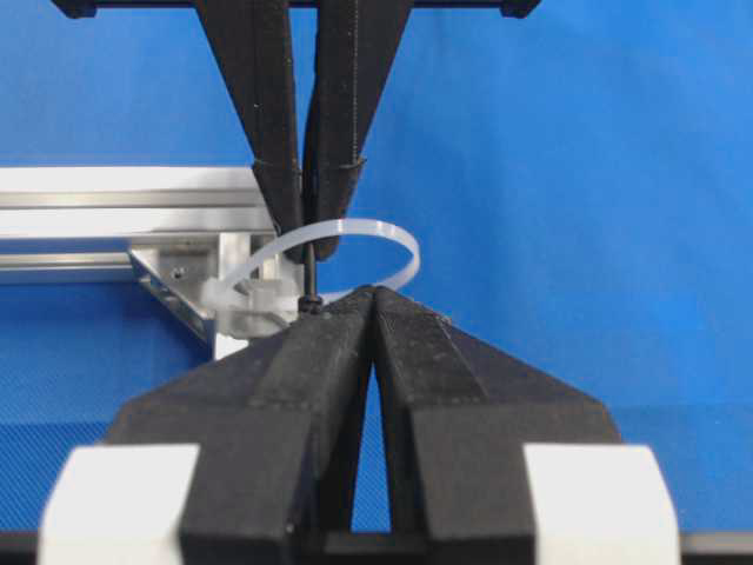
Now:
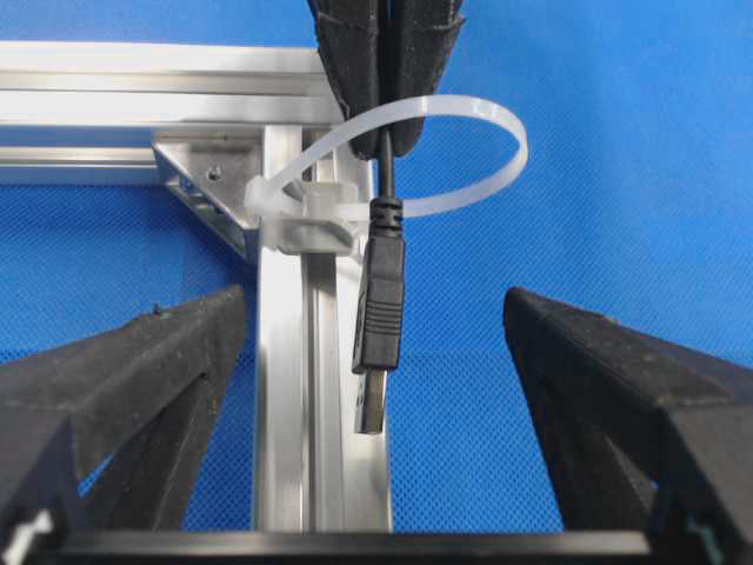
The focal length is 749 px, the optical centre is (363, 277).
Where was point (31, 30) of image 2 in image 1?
[25, 151]
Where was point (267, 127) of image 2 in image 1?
[221, 235]
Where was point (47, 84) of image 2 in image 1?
[41, 202]
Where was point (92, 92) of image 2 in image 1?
[78, 209]
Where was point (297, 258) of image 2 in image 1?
[244, 341]
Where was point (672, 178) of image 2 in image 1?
[563, 262]
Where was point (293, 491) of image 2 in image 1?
hidden
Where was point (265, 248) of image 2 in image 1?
[219, 335]
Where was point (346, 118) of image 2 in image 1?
[278, 234]
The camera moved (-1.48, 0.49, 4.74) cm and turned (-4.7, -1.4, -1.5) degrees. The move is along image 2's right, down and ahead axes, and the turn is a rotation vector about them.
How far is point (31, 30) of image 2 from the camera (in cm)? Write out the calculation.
Match in image 1: (25, 151)
Lens distortion: small
Without the rotation = (25, 151) rotated by (4.7, 1.4, 1.5) degrees = (45, 80)
Disparity in y = 80 - 30 = 50 px
Pixels from centre = 80 - 277 = -197 px
Depth = (focal length * move down - pixels from centre * move ahead) / disparity = (749 * 0.49 - (-197) * 4.74) / 50 = (367.01 - (-933.78)) / 50 = 1300.79 / 50 = 26.0 cm
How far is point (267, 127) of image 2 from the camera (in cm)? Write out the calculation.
Match in image 1: (221, 235)
Lens distortion: small
Without the rotation = (221, 235) rotated by (4.7, 1.4, 1.5) degrees = (241, 170)
Disparity in y = 170 - 127 = 43 px
Pixels from centre = 170 - 277 = -107 px
Depth = (focal length * move down - pixels from centre * move ahead) / disparity = (749 * 0.49 - (-107) * 4.74) / 43 = (367.01 - (-507.18)) / 43 = 874.19 / 43 = 20.3 cm
